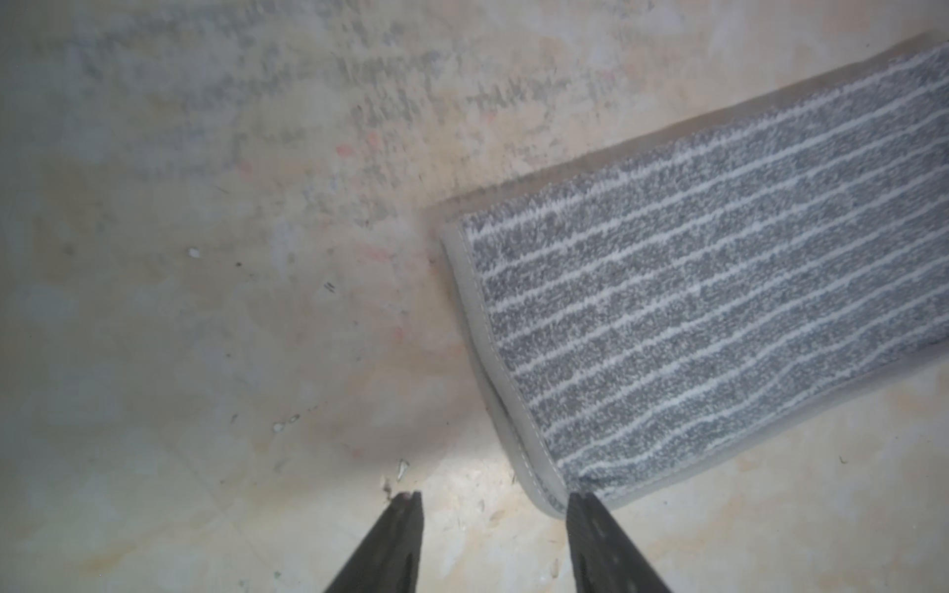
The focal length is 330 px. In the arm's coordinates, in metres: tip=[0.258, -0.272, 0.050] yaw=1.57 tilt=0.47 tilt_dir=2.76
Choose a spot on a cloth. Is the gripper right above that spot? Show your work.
Cloth: pixel (719, 317)
Where the gripper would land: (465, 443)
Gap right in the picture ~ 0.106 m
Gap up in the picture ~ 0.045 m
Picture right, in the arm's axes = (cos(yaw), sin(yaw)) = (cos(1.57), sin(1.57)) = (0.001, 1.000)
Picture up, in the arm's axes = (-sin(yaw), cos(yaw)) = (-1.000, 0.001)
Move = gap right * picture right + gap up * picture up = 0.106 * (0.001, 1.000) + 0.045 * (-1.000, 0.001) = (-0.045, 0.106) m
Goal = tip + move = (0.258, -0.272) + (-0.045, 0.106) = (0.213, -0.166) m
Distance to move = sqrt((-0.045)**2 + 0.106**2) = 0.115 m
Lined up (within 0.02 m)? 0.115 >= 0.02, so no
